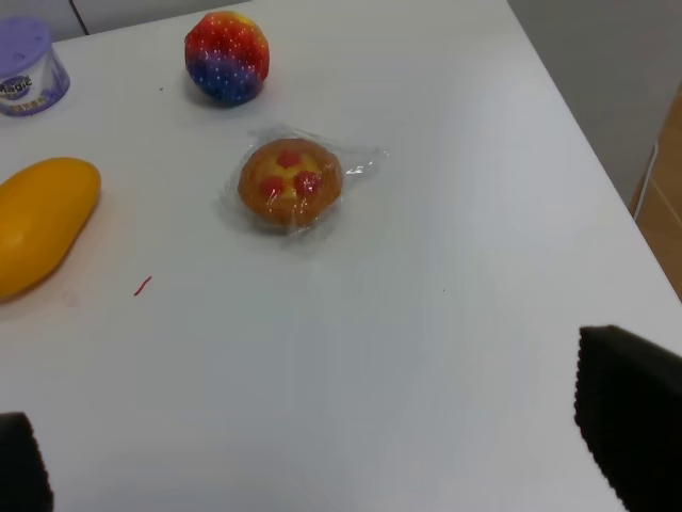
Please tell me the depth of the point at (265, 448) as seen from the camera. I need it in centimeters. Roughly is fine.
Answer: It's roughly 36 cm from the lens.
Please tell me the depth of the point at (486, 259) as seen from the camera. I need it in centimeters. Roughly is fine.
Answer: It's roughly 42 cm from the lens.
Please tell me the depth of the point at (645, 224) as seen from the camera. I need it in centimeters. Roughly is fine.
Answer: It's roughly 132 cm from the lens.
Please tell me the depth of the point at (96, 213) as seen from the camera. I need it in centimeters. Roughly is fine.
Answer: It's roughly 48 cm from the lens.
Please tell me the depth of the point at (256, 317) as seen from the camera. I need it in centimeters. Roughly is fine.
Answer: It's roughly 41 cm from the lens.
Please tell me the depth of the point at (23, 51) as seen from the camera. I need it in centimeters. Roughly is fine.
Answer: It's roughly 52 cm from the lens.
